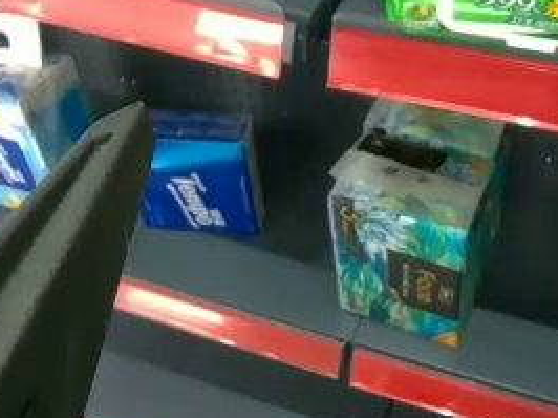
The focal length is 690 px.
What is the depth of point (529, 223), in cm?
86.6
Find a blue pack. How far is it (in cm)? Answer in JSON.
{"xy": [200, 196], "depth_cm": 86.4}
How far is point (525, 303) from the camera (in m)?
0.796
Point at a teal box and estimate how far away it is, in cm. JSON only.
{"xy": [416, 196], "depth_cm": 65.5}
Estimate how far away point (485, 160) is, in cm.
68.7
